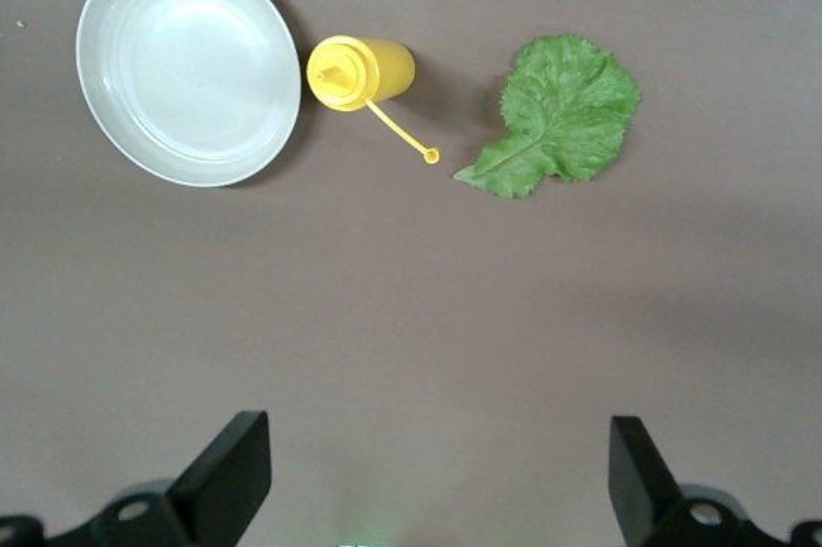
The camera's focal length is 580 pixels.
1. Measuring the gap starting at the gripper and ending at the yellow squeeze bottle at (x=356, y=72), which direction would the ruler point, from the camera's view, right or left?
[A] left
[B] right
A
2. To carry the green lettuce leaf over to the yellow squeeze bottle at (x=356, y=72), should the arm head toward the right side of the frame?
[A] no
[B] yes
A
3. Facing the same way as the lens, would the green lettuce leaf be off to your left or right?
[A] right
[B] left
A
